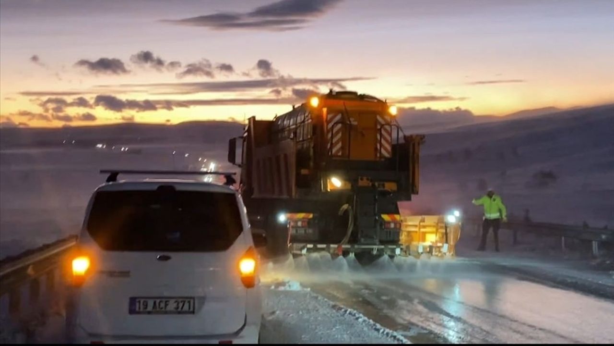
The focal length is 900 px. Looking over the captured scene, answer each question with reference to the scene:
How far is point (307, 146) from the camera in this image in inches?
751

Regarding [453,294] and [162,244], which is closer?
[162,244]

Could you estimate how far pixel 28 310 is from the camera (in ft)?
39.8

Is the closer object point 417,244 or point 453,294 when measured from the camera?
point 453,294

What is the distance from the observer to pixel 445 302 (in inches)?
524

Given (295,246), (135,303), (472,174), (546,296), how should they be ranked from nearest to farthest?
(135,303), (546,296), (295,246), (472,174)

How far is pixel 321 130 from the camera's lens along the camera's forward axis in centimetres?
1853

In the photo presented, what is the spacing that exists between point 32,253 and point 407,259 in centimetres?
815

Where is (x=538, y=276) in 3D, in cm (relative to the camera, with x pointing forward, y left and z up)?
(1708, -438, -195)

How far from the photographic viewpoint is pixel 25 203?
2005 inches

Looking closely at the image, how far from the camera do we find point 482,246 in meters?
24.9

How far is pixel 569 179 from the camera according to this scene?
60125 millimetres

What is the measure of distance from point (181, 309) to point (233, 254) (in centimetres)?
65

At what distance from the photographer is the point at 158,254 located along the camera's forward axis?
302 inches

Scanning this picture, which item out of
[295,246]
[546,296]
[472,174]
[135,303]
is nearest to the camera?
[135,303]

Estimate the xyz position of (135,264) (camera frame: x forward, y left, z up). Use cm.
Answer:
(762, 145, -77)

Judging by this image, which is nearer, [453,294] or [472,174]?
[453,294]

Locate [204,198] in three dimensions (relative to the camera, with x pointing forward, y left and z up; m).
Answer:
(8.06, 0.91, -0.23)

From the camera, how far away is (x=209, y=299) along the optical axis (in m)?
7.69

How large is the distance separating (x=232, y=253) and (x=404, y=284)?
838 centimetres

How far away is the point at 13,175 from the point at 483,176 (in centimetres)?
3393

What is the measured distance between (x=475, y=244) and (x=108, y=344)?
22.1 m

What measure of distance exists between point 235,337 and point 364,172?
36.1 ft
